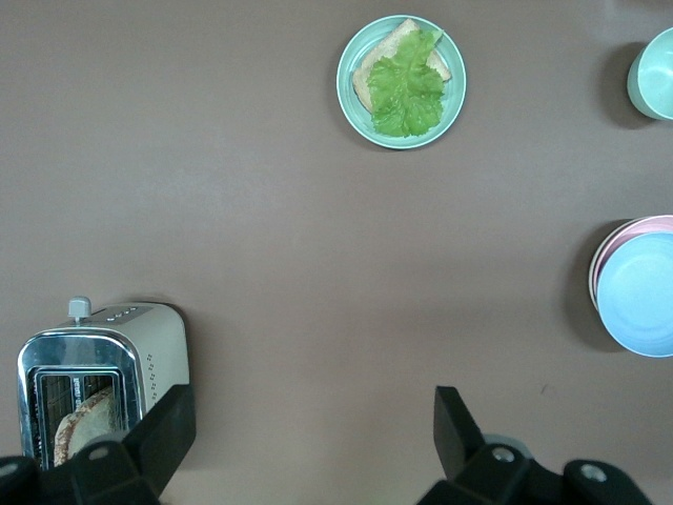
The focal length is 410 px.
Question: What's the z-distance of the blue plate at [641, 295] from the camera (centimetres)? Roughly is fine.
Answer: 66 cm

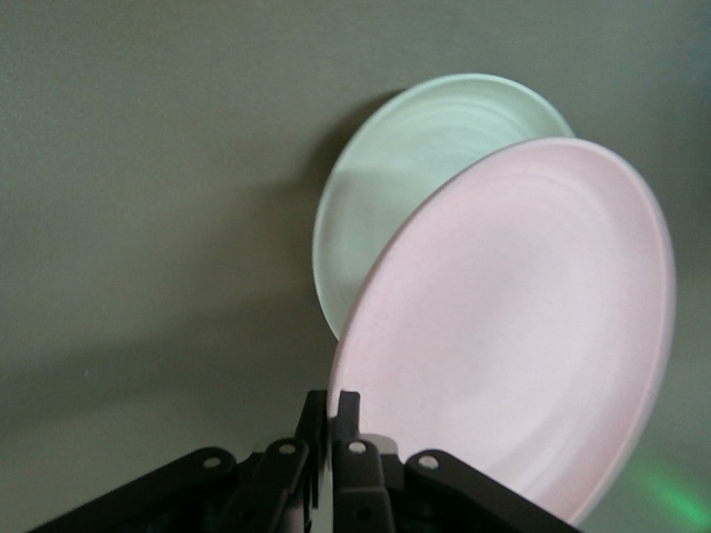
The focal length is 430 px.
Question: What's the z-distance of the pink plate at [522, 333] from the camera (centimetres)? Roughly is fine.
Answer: 19 cm

